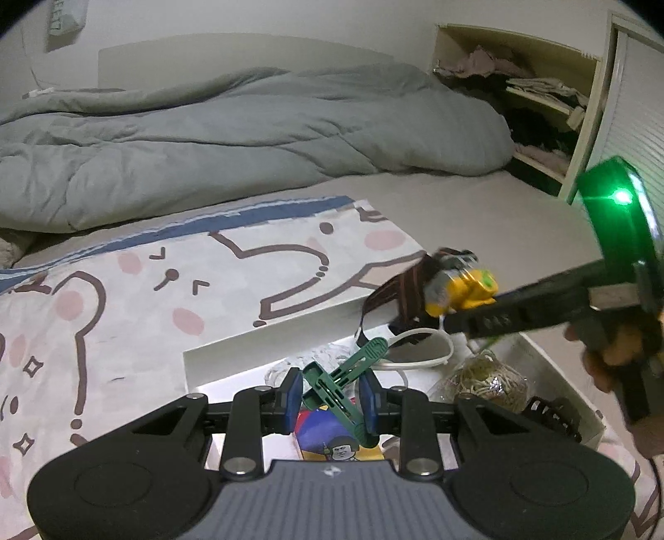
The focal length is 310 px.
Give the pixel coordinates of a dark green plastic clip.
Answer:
[342,384]

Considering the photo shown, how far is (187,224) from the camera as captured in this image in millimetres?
438

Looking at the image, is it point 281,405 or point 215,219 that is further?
point 215,219

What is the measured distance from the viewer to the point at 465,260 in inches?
9.22

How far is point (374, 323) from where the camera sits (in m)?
0.311

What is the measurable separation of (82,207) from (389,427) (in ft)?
2.005

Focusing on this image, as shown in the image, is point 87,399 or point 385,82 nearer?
point 87,399

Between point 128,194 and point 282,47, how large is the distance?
81.1 cm

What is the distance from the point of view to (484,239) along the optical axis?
1.866 ft

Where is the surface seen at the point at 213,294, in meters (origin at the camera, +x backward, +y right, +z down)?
(-0.353, -0.141, -0.010)

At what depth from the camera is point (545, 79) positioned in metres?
0.732

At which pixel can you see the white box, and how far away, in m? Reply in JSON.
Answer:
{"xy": [220, 357], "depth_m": 0.256}

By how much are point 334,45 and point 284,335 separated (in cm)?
118.1

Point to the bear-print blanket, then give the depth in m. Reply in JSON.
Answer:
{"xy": [124, 299], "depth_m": 0.314}

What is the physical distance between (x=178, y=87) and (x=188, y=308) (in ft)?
2.349

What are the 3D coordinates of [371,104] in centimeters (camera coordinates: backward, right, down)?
(-76.5, 11.8, -58.1)

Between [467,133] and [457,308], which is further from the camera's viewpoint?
[467,133]

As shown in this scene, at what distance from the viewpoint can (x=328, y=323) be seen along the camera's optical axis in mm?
304

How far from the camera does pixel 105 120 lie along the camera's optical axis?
1.604ft

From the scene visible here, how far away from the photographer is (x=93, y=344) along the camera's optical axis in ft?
0.879
